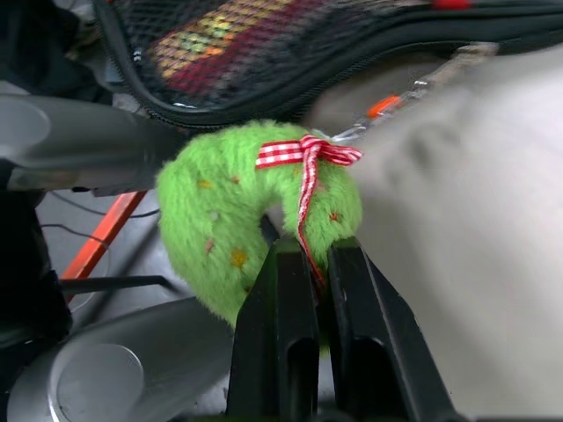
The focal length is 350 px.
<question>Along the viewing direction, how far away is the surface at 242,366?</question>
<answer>around 6.0 centimetres</answer>
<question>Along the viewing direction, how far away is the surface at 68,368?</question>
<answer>around 23.2 centimetres</answer>
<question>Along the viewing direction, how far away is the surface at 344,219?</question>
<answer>around 9.2 centimetres</answer>
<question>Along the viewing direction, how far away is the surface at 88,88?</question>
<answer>around 88.4 centimetres</answer>
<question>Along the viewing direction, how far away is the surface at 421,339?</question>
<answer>around 6.3 centimetres</answer>
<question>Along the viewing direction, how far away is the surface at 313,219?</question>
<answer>around 8.9 centimetres</answer>
